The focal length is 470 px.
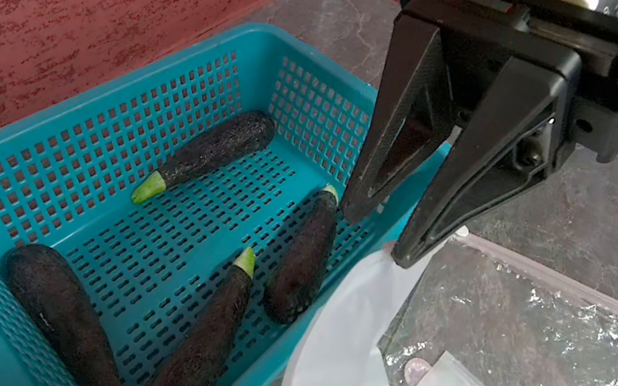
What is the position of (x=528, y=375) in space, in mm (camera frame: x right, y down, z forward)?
(184, 143, 405)

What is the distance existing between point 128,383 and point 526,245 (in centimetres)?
39.6

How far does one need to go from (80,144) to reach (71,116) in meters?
0.026

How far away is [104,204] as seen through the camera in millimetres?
425

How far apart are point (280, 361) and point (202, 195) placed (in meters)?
0.232

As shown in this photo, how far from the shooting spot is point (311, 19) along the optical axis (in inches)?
27.87

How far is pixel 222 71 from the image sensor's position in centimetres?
46.9

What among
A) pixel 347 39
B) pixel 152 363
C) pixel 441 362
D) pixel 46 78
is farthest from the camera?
pixel 347 39

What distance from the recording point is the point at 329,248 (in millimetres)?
415

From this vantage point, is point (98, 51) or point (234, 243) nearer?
point (234, 243)

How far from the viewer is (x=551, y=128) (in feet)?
0.568

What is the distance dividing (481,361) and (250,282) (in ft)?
0.674

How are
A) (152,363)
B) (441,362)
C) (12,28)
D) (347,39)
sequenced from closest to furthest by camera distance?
(152,363) < (441,362) < (12,28) < (347,39)

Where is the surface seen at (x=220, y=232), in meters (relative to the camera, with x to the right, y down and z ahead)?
(-0.085, 0.034, 0.439)

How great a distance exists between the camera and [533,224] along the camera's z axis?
1.690 ft

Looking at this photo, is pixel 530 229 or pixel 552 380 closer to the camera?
pixel 552 380

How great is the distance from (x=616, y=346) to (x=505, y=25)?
0.365 m

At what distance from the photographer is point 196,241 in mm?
428

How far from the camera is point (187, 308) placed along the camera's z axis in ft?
1.272

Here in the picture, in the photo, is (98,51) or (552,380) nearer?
(552,380)

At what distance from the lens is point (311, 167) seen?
0.505 m

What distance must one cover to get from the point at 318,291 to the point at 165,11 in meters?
0.399

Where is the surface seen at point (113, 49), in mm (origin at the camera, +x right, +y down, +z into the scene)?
(-236, -162, 548)
